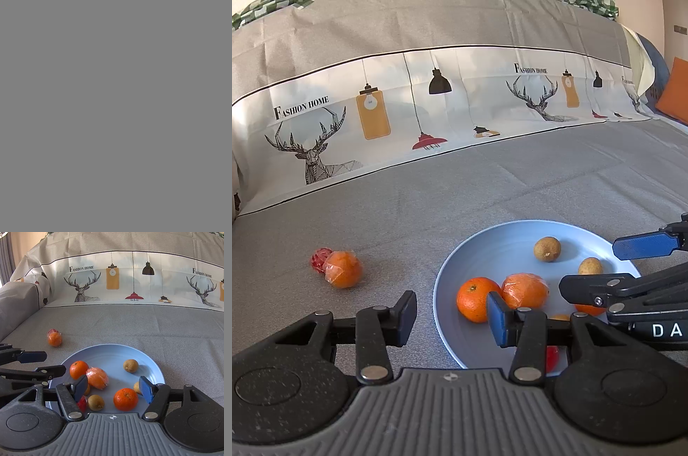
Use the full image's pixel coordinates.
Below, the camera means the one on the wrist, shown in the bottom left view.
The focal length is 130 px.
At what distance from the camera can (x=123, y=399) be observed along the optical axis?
0.174 metres

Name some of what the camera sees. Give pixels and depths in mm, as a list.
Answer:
- bare orange (126, 399): 174 mm
- blue plate (156, 369): 218 mm
- wrapped orange (97, 378): 207 mm
- brown round fruit (96, 402): 179 mm

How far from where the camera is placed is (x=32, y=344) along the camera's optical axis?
1.122 feet

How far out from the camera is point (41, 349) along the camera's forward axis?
32.2cm

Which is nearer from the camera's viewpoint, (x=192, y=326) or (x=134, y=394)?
(x=134, y=394)

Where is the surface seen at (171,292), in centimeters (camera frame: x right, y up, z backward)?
(27.9, 24.7, -52.9)

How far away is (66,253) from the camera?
1.662ft

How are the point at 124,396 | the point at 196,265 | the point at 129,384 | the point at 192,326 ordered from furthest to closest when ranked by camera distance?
the point at 196,265 > the point at 192,326 > the point at 129,384 > the point at 124,396

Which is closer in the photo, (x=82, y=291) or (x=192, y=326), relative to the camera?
(x=192, y=326)

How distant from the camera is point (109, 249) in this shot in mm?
489

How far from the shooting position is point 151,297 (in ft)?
1.735

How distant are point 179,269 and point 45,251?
0.699 meters

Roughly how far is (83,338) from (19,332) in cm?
26.3

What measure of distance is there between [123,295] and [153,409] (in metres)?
0.557

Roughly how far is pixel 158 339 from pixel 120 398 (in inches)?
7.98

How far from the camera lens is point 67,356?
0.297m

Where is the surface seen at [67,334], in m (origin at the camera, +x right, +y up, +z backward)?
(-0.133, 0.030, -0.372)

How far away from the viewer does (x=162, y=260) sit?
0.478 m
